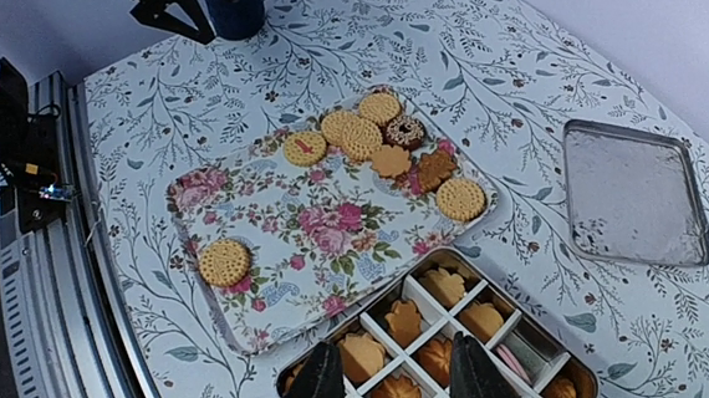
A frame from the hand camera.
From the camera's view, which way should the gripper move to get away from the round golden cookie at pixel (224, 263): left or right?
right
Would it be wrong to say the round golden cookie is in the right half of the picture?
yes
